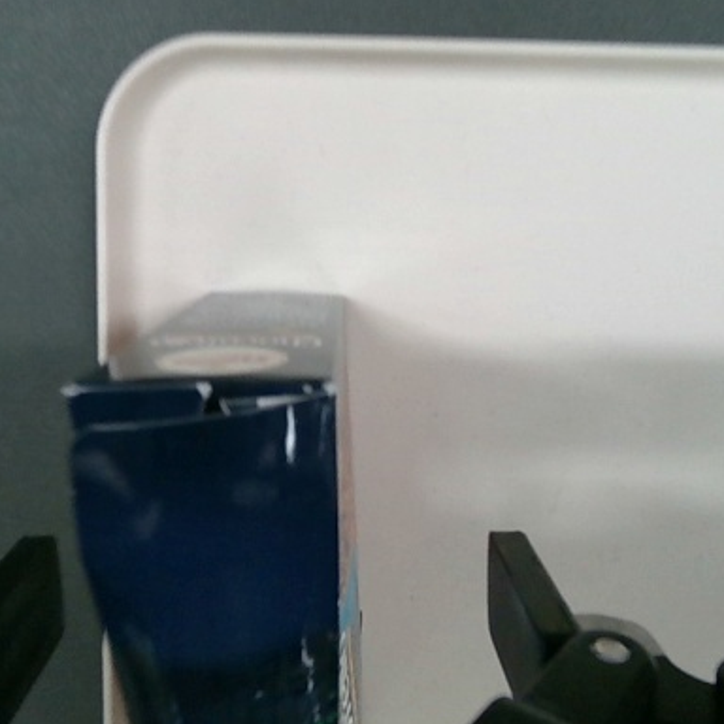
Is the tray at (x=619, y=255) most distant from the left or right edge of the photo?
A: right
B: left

B

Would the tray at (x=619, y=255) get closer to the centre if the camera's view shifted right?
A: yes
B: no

A

